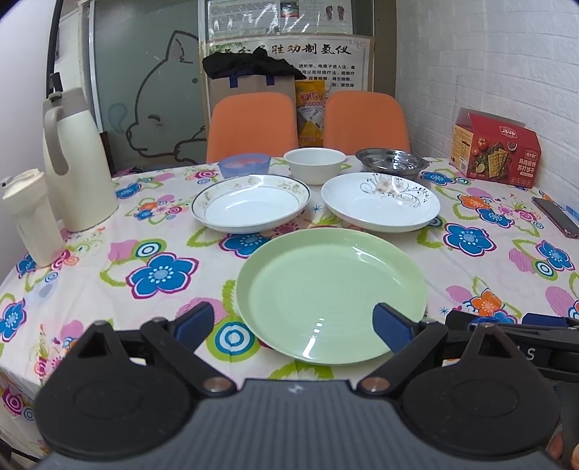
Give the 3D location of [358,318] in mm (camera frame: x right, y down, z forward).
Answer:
(54, 70, 232)

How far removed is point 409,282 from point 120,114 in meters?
1.80

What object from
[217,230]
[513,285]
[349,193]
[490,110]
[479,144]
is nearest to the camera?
[513,285]

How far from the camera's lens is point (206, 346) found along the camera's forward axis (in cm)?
20.7

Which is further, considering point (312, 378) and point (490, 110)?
point (490, 110)

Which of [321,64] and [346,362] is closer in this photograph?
[346,362]

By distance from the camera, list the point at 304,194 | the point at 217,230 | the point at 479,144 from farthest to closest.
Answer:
the point at 479,144 → the point at 304,194 → the point at 217,230

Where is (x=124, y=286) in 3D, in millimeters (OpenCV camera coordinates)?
(-205, 54, 266)

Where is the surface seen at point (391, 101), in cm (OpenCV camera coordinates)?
(38.9, -58.3, 98.1)

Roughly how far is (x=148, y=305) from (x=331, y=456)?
264mm

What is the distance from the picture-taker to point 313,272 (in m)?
0.29

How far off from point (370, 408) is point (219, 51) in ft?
5.21

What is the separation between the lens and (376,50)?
1180 mm

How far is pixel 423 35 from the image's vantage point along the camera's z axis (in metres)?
0.88

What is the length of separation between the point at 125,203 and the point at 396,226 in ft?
1.62

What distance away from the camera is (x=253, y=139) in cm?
96.8

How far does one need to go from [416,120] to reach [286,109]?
0.67m

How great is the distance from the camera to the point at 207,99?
126.7cm

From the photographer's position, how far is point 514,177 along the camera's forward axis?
0.50 m

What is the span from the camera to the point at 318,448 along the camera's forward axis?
40 mm

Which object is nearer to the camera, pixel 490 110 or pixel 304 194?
pixel 304 194

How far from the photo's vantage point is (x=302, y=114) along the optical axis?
1272mm

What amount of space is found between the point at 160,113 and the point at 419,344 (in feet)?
5.63
